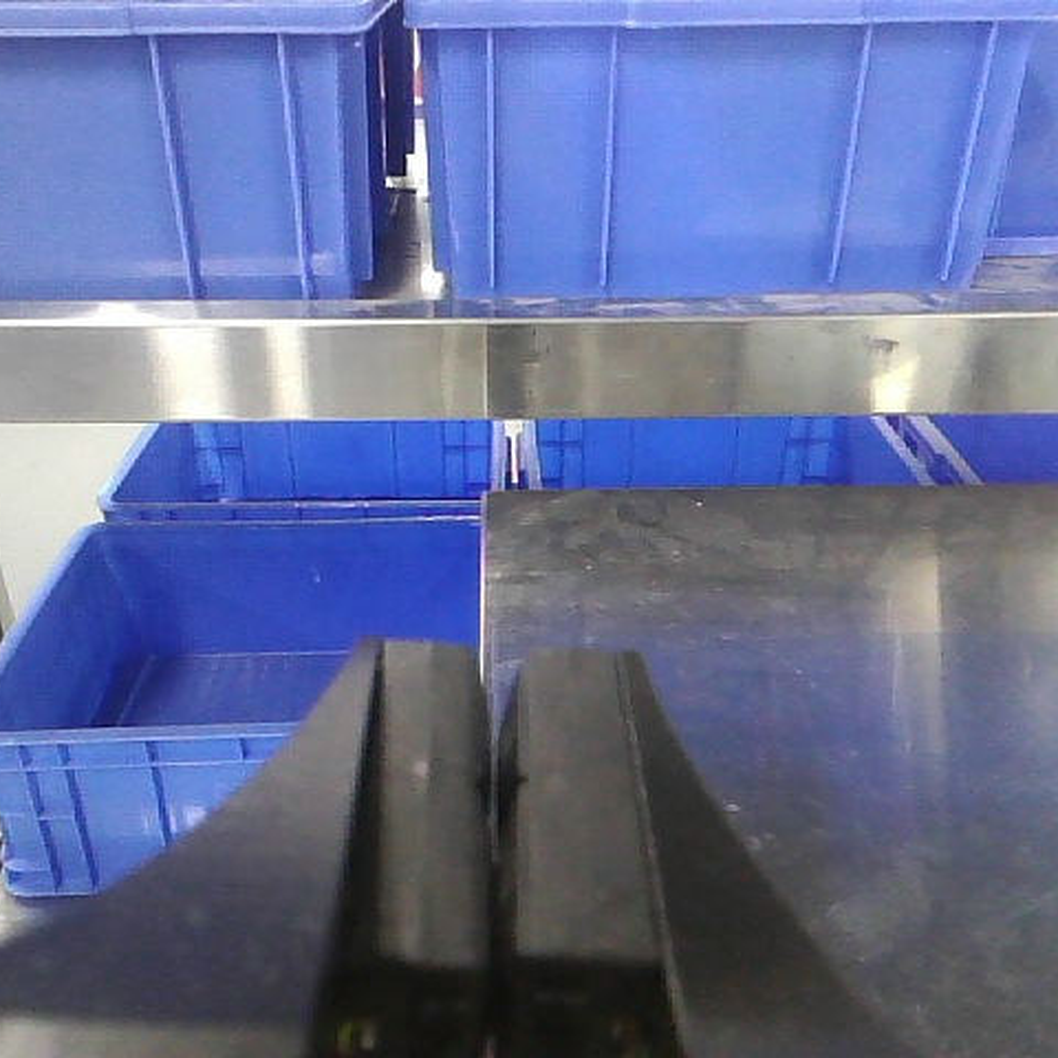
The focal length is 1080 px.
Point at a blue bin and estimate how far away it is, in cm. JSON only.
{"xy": [633, 148], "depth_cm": 59.9}
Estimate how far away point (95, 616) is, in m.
1.094
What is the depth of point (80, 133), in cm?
58.2
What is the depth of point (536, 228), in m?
0.622
